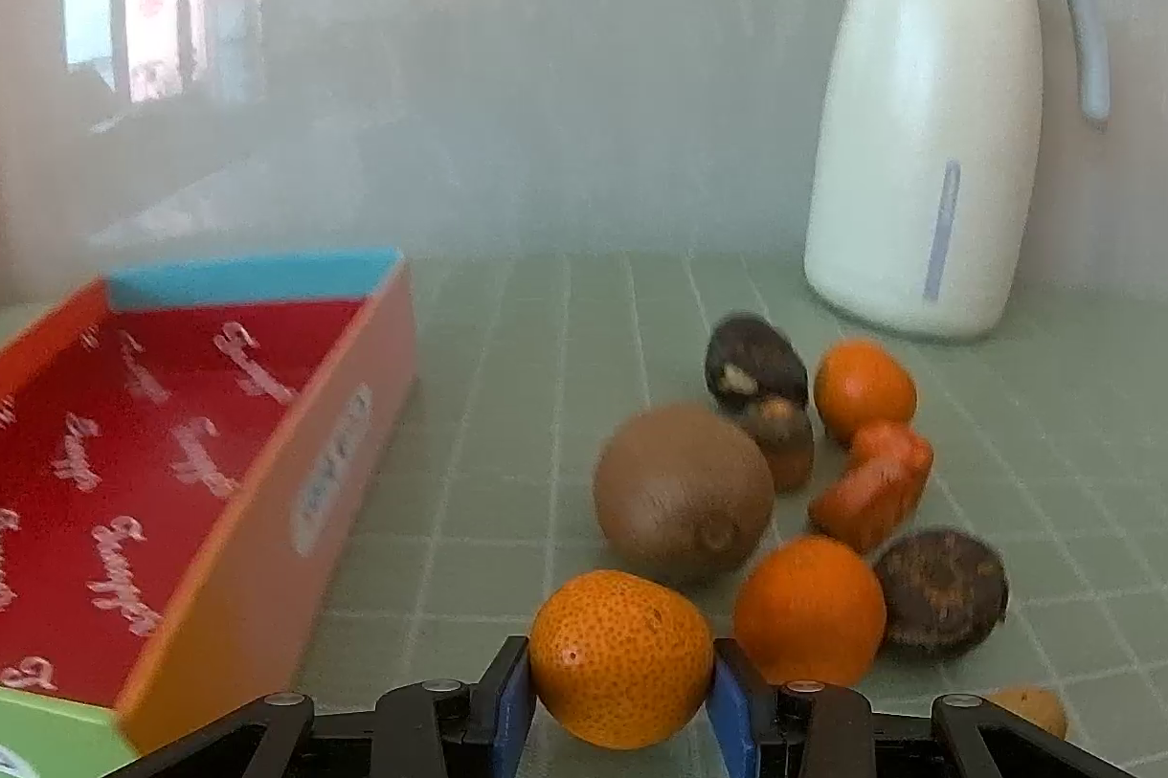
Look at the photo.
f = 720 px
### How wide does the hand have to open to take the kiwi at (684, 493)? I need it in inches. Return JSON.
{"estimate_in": 2.0}

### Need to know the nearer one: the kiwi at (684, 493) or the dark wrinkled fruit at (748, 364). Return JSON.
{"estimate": "kiwi"}

